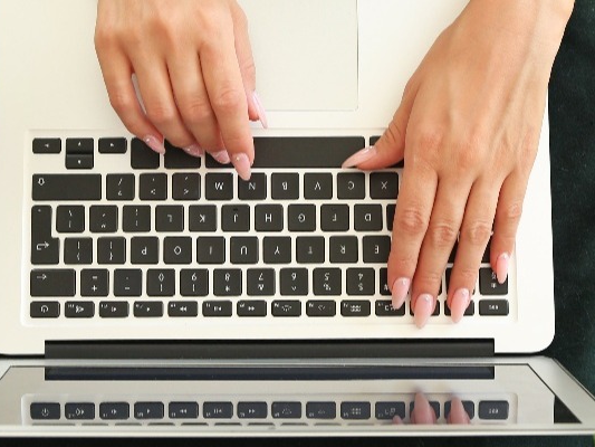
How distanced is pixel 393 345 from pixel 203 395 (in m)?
0.14

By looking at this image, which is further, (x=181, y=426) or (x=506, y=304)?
(x=506, y=304)

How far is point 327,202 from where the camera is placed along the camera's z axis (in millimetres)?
595

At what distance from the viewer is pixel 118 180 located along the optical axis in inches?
23.2

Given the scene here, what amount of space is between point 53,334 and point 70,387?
0.05 meters

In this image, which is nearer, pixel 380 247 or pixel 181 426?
pixel 181 426

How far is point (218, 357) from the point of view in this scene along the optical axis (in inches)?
23.3

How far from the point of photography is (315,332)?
1.94 feet

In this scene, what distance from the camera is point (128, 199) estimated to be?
1.93 ft

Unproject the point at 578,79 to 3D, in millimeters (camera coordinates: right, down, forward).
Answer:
(207, -106, 646)

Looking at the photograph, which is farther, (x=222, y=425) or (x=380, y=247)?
(x=380, y=247)

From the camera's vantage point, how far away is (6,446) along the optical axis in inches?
23.6

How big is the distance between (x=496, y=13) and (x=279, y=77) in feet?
0.50

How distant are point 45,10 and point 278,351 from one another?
0.29 metres

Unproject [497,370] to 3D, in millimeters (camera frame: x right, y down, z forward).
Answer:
(131, 97, 575)

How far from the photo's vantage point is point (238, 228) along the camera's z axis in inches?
23.3

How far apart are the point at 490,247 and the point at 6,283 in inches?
13.2

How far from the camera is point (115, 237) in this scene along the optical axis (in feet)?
1.93

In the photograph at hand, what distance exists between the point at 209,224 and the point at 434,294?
16cm

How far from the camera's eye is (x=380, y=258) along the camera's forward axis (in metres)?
0.60

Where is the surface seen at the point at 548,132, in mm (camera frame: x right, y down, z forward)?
(181, -66, 632)
